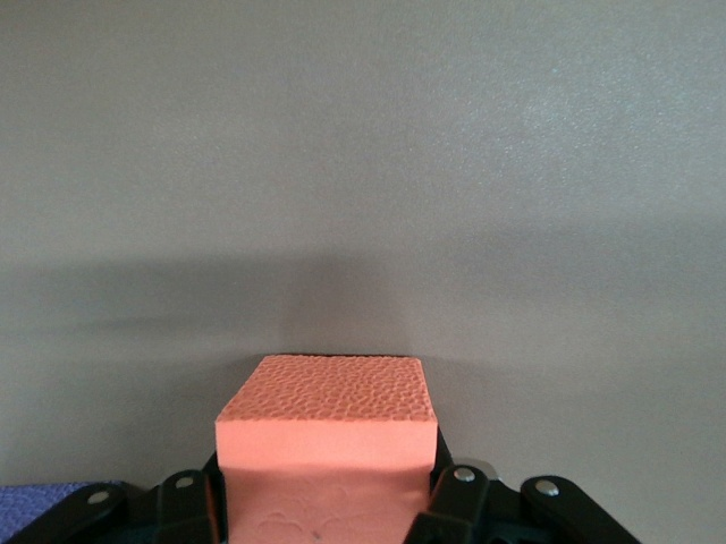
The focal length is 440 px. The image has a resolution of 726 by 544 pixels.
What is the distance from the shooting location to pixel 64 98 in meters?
0.16

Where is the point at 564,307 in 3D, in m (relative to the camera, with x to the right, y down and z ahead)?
(0.076, 0.013, 0.166)

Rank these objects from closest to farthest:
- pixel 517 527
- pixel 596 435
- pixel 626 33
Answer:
pixel 517 527, pixel 626 33, pixel 596 435

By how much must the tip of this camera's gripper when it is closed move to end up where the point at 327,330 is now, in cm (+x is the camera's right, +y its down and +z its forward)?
(-0.4, -3.8, 0.8)

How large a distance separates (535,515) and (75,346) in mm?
180

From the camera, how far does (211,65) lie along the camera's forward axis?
6.22 inches

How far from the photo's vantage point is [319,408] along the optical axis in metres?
0.12

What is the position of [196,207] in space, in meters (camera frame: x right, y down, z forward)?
(-0.064, -0.025, 0.167)

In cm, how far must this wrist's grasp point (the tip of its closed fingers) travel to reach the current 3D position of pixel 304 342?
3.6

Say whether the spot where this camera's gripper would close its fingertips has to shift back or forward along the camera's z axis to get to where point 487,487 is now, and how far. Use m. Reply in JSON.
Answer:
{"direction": "back", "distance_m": 0.055}

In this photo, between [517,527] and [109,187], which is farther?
[109,187]

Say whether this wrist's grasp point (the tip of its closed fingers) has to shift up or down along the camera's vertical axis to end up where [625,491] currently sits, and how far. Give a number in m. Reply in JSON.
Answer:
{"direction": "down", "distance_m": 0.029}

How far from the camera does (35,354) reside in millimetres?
181

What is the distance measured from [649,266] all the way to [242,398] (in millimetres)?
151

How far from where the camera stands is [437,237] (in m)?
0.16

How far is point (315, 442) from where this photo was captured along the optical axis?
110 millimetres

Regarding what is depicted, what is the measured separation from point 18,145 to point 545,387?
0.736 ft

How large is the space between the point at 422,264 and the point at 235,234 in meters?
0.07

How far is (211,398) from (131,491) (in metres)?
0.06

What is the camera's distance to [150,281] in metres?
0.17

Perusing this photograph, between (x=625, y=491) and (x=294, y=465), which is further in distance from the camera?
(x=625, y=491)

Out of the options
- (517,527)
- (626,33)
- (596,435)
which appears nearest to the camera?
(517,527)

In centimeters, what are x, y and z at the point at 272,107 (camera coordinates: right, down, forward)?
(-3.4, -6.1, 15.9)

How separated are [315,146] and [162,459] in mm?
146

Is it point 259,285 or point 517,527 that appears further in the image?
point 259,285

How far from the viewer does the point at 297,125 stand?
0.16m

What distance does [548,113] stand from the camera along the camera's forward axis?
155 millimetres
